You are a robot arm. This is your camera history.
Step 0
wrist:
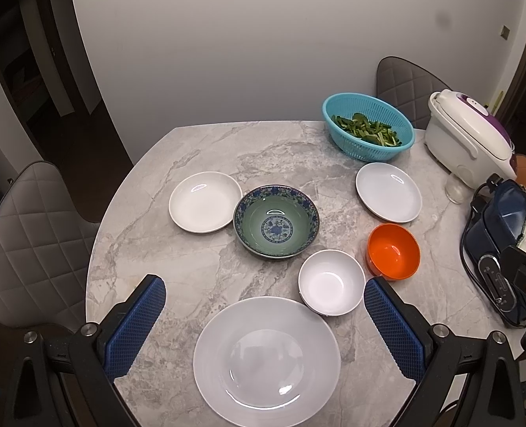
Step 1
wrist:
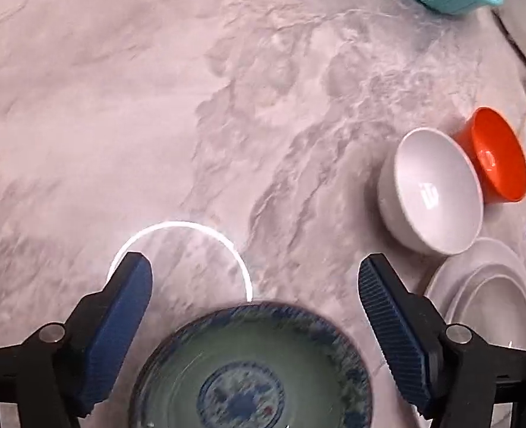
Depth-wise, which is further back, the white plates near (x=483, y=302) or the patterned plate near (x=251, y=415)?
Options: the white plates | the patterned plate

the white plates

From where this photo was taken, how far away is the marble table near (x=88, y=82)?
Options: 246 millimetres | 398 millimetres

246 millimetres

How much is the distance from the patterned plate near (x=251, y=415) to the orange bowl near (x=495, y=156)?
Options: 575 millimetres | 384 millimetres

384 millimetres

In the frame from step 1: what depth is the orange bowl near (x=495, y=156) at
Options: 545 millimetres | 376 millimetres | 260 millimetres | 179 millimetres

376 millimetres

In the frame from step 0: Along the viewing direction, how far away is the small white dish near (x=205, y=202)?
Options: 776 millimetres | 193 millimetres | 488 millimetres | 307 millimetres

488 millimetres

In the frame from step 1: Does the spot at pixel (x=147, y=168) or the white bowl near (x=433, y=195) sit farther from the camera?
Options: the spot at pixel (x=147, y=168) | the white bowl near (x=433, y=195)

the white bowl near (x=433, y=195)

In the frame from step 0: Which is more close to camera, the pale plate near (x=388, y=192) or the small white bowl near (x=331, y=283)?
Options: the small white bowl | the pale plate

the small white bowl

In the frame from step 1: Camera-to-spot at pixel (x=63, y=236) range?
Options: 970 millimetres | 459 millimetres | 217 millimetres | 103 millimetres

217 millimetres

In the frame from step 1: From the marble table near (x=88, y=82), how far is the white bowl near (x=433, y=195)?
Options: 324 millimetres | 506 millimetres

324 millimetres

